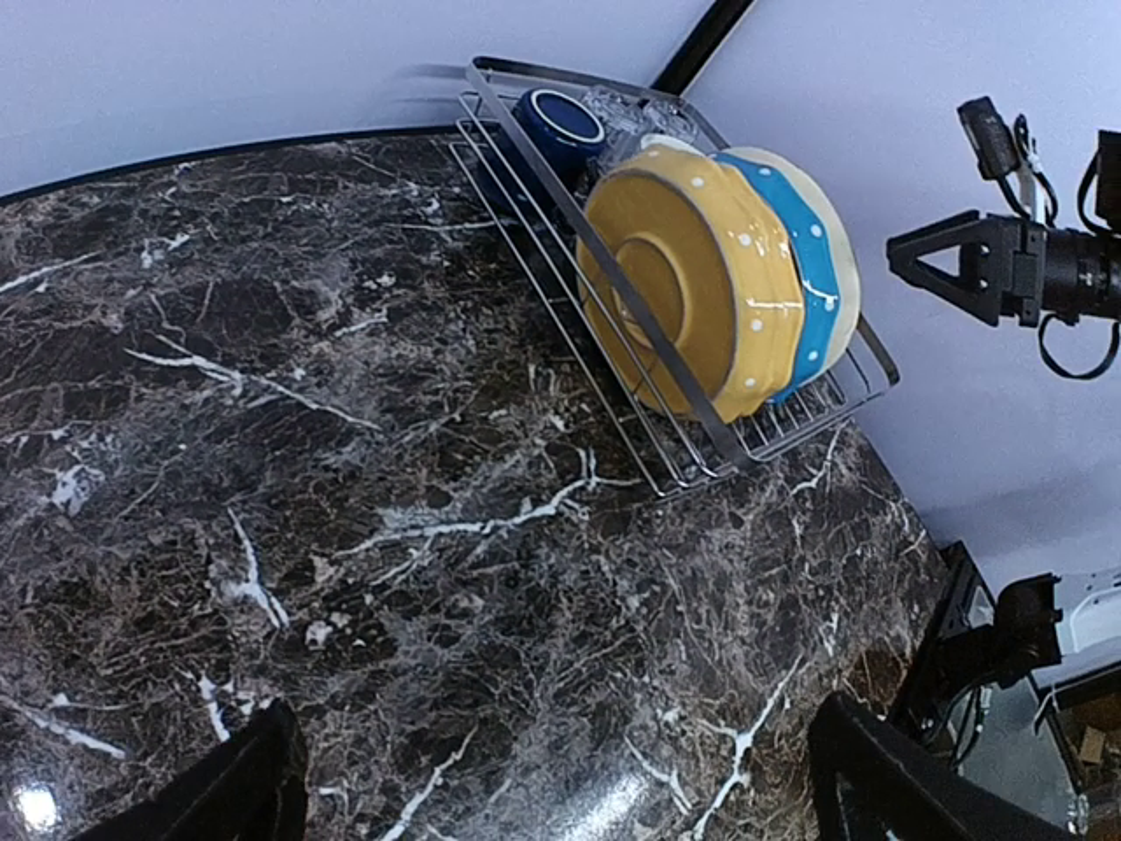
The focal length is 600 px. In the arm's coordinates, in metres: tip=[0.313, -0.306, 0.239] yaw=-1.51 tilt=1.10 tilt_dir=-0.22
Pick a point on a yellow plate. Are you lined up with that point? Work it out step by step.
Yellow plate: at (697, 244)
Spot straight below the gripper: (346, 761)
Error right in the image ≈ 0.126 m
Error up in the image ≈ 0.266 m
Image right, in the arm's axes = (cos(yaw), sin(yaw)) = (cos(-1.51), sin(-1.51)) = (0.061, -0.998)
Image up, in the arm's axes = (-sin(yaw), cos(yaw)) = (0.998, 0.061)
Move = error right × image right + error up × image up = 0.126 × (0.061, -0.998) + 0.266 × (0.998, 0.061) = (0.273, -0.110) m
Goal = tip + move = (0.313, -0.306) + (0.273, -0.110) = (0.586, -0.416) m
Length of the move = √(0.273² + (-0.110)²) = 0.294 m
Lined up (within 0.02 m)? 0.294 ≥ 0.02, so no
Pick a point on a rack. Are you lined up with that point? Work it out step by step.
Rack: at (726, 445)
Spot straight below the gripper: (346, 761)
Error right in the image ≈ 0.175 m
Error up in the image ≈ 0.175 m
Image right, in the arm's axes = (cos(yaw), sin(yaw)) = (cos(-1.51), sin(-1.51)) = (0.061, -0.998)
Image up, in the arm's axes = (-sin(yaw), cos(yaw)) = (0.998, 0.061)
Move = error right × image right + error up × image up = 0.175 × (0.061, -0.998) + 0.175 × (0.998, 0.061) = (0.185, -0.164) m
Goal = tip + move = (0.313, -0.306) + (0.185, -0.164) = (0.498, -0.470) m
Length of the move = √(0.185² + (-0.164)²) = 0.247 m
Lined up (within 0.02 m)? 0.247 ≥ 0.02, so no
